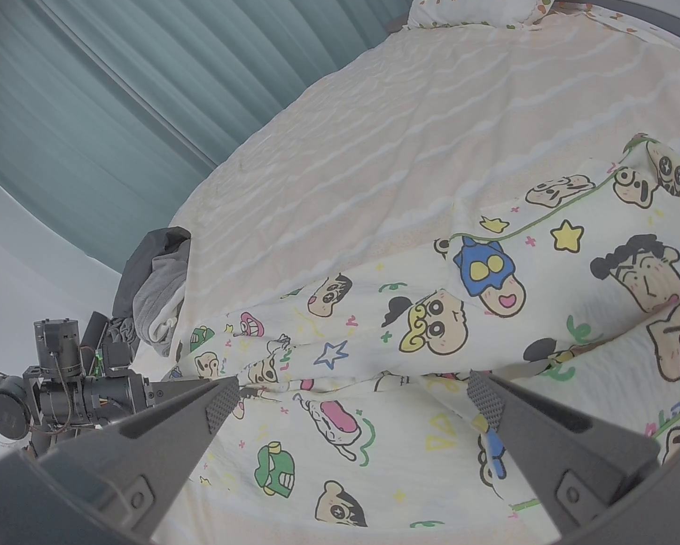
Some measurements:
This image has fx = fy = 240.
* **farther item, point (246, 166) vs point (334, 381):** point (246, 166)
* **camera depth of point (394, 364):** 0.142 metres
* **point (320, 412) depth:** 0.165 metres
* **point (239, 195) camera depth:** 0.609 metres
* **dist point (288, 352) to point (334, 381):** 0.057 metres
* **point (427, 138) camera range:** 0.267 metres
